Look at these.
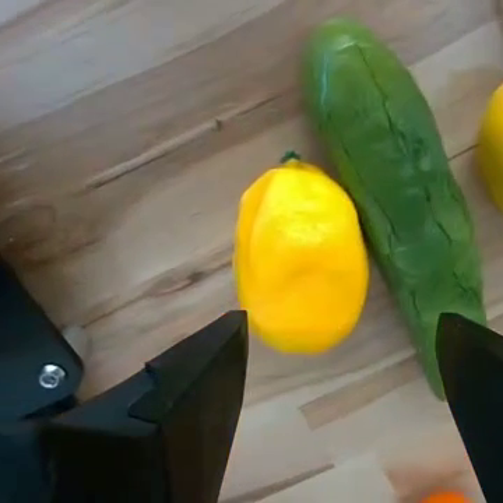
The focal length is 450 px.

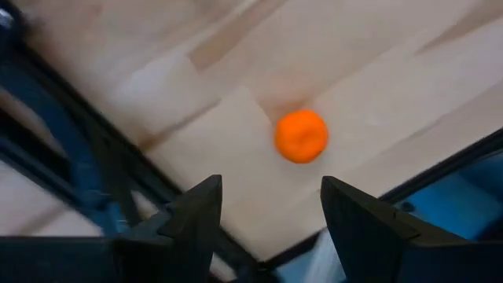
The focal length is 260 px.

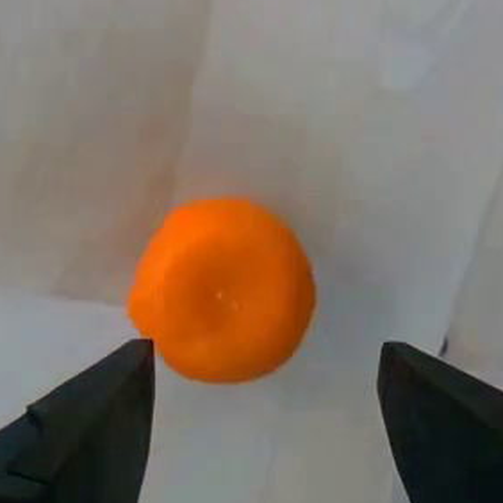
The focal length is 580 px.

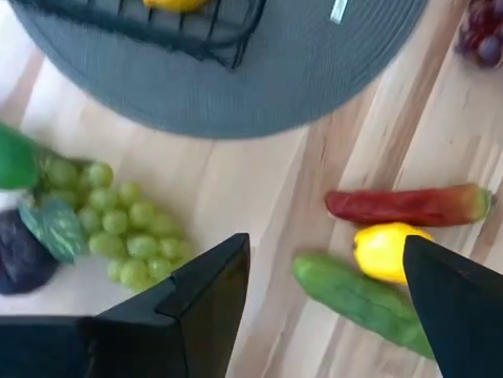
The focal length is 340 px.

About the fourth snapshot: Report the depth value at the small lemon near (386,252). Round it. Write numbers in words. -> Twenty-five centimetres.
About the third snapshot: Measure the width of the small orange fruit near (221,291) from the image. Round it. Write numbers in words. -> Four centimetres.
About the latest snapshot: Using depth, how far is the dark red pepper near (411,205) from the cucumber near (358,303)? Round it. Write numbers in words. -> Nine centimetres.
